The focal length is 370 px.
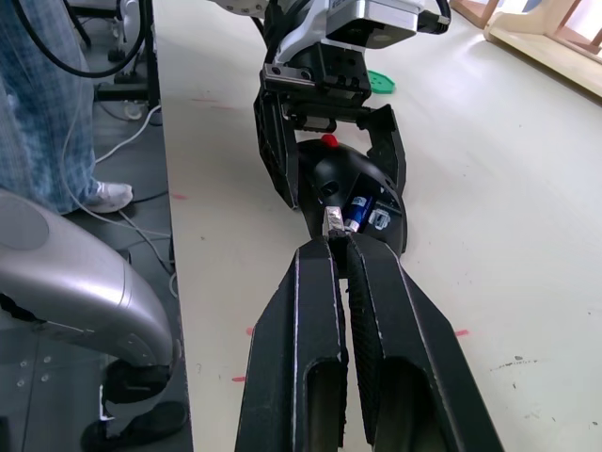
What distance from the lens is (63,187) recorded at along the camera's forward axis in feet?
3.238

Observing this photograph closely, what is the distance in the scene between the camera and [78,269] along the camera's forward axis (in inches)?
14.71

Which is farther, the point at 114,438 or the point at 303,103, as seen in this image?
the point at 114,438

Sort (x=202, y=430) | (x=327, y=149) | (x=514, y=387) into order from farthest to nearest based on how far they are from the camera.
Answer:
(x=327, y=149), (x=514, y=387), (x=202, y=430)

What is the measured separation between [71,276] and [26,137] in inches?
27.52

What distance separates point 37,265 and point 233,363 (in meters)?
0.277

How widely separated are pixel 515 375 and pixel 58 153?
3.476 feet

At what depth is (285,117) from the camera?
0.732ft

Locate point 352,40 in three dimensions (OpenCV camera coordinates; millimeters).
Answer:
(30, -108, 220)

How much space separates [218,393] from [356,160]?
14.2 centimetres

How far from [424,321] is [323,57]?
0.197 metres

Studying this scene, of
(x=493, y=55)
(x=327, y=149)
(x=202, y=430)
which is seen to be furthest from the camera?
(x=493, y=55)

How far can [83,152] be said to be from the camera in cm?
97.3

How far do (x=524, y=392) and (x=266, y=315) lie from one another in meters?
0.170

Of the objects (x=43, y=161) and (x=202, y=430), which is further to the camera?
(x=43, y=161)

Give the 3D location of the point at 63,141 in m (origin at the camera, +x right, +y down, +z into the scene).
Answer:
(-0.592, -0.203, 0.918)

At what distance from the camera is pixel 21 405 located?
0.762 m

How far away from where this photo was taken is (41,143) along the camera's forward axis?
2.942 feet

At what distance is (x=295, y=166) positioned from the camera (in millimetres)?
216

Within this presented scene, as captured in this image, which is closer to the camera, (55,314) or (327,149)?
(327,149)

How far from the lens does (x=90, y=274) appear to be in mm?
383

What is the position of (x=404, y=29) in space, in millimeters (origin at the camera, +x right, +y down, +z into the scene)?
(55, -103, 198)

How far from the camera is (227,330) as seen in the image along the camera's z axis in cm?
17.1
